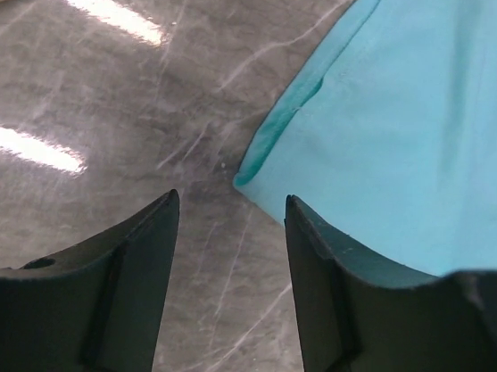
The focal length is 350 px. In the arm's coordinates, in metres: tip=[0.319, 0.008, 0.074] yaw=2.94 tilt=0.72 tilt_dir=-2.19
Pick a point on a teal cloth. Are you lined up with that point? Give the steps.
Teal cloth: at (400, 131)
Going straight down, the gripper lands at: (200, 166)
Error right in the image ≈ 0.143 m
Error up in the image ≈ 0.015 m
Image right, in the arm's axes = (cos(yaw), sin(yaw)) = (cos(2.94), sin(2.94)) = (-0.980, 0.200)
Image up, in the arm's axes = (-sin(yaw), cos(yaw)) = (-0.200, -0.980)
Move = error right · image right + error up · image up = 0.143 · (-0.980, 0.200) + 0.015 · (-0.200, -0.980) = (-0.143, 0.014) m
Target = tip + move = (0.319, 0.008) + (-0.143, 0.014) = (0.176, 0.022) m
Distance to move = √((-0.143)² + 0.014²) = 0.144 m
Lined up (within 0.02 m)? 0.144 ≥ 0.02, so no
